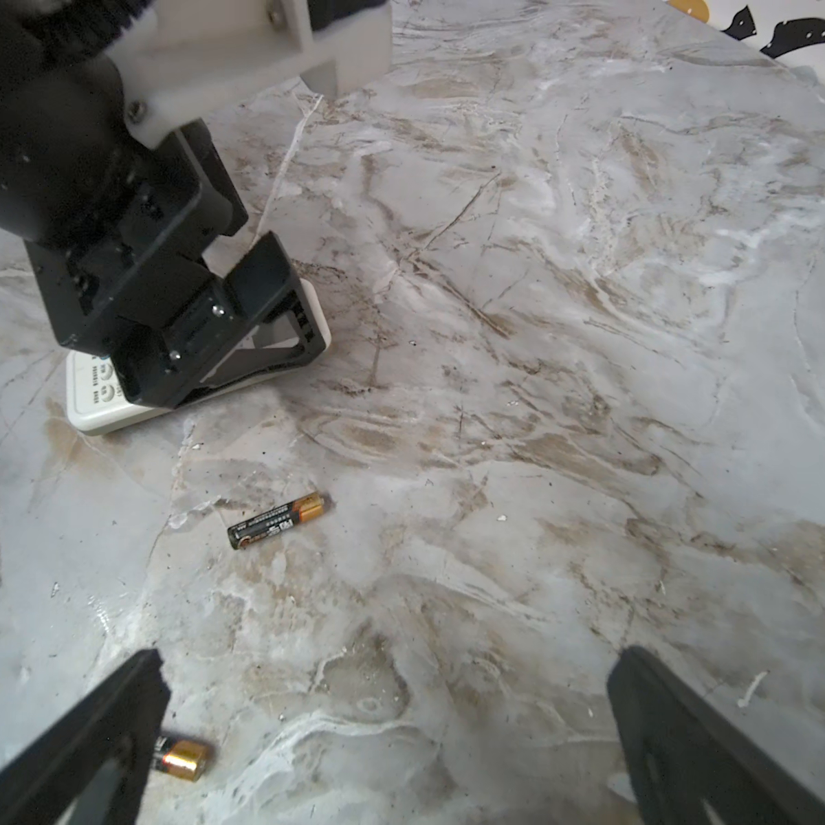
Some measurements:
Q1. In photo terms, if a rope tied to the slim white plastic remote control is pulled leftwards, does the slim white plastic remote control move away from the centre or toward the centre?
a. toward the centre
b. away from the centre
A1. b. away from the centre

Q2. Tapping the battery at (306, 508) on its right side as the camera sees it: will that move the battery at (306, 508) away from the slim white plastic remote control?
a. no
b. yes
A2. a. no

